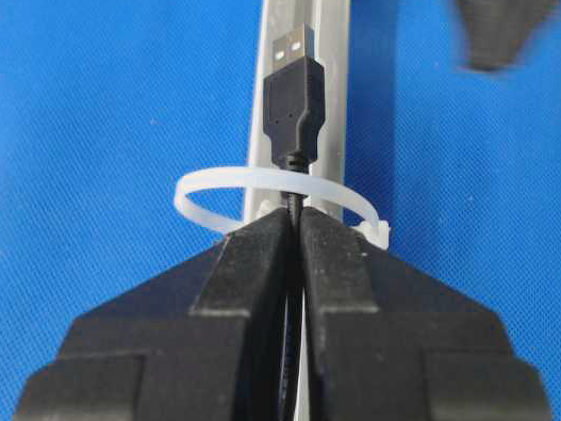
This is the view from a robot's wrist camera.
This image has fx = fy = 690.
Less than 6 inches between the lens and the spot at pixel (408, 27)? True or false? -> False.
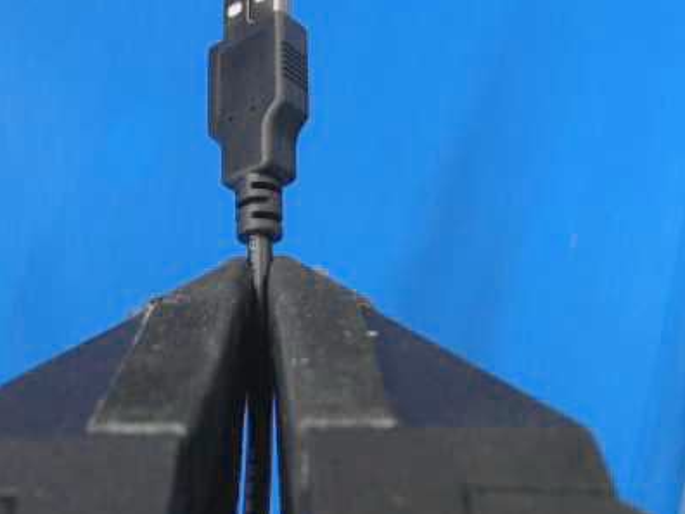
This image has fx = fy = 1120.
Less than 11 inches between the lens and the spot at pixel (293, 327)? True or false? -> True.
